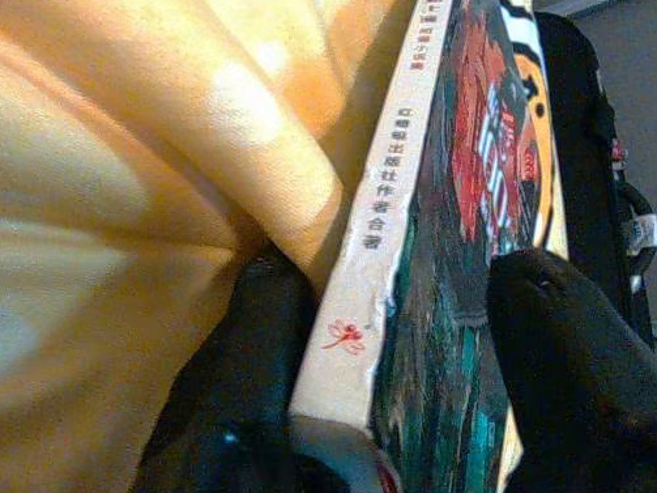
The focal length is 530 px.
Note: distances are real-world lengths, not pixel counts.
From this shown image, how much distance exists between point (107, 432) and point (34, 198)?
0.118 feet

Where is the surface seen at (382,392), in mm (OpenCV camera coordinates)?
(7, 18, 66)

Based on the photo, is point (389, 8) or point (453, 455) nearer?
point (453, 455)

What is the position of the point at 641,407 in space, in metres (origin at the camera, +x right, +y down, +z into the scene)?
(0.035, 0.018, 0.057)

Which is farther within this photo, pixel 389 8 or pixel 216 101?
pixel 389 8

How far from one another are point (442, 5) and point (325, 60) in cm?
3.4

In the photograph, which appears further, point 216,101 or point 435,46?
point 435,46

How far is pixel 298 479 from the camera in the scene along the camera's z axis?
2.61 inches

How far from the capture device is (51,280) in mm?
74

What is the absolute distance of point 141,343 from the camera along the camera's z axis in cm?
8.3

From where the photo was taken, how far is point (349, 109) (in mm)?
122

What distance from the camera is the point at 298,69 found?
0.343ft

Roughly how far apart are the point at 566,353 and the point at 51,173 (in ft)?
0.222

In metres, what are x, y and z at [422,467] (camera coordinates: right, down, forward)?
(0.014, 0.033, 0.080)

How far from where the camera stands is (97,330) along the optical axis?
0.079 m

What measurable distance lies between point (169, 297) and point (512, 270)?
0.054 m

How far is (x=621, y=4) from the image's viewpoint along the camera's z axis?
850 millimetres

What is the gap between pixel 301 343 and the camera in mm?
72

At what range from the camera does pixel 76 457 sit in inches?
3.07

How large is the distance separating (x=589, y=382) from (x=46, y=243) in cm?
7.1

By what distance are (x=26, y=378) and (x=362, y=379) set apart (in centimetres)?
4.5

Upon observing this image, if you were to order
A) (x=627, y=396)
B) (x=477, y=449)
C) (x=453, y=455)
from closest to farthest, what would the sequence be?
(x=627, y=396)
(x=453, y=455)
(x=477, y=449)

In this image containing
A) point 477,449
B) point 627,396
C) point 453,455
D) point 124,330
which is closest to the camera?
point 627,396
